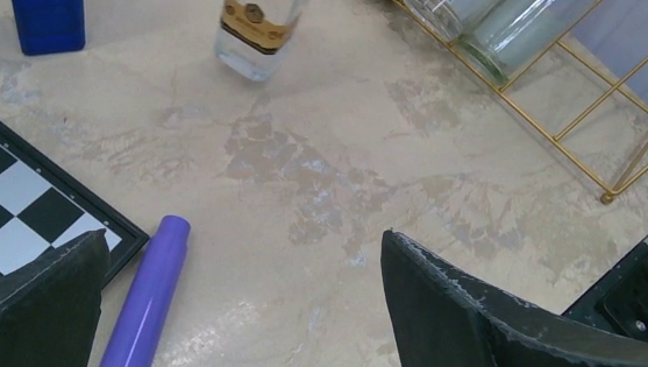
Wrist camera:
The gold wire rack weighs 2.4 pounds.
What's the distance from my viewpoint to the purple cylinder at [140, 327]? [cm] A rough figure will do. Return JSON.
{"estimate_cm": 33}
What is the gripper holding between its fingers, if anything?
Nothing
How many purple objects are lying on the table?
One
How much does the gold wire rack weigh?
The gold wire rack weighs 2.4 pounds.
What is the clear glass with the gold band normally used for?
It is normally used for drinking.
